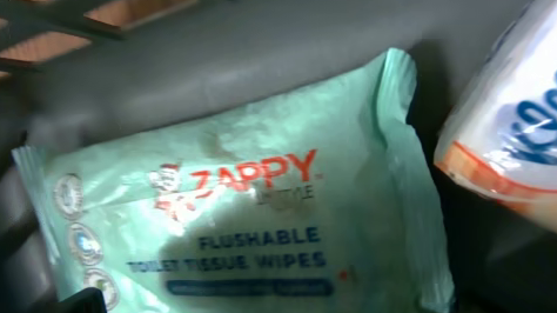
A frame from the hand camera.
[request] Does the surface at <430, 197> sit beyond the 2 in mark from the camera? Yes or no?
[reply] Yes.
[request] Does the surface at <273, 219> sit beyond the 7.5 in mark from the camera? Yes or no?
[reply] No.
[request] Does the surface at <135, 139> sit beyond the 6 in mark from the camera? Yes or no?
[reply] No.
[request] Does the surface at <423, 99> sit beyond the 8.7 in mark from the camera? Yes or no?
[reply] No.
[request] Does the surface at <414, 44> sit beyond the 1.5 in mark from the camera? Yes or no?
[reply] Yes.
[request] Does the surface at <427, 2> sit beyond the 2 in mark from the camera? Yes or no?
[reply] Yes.
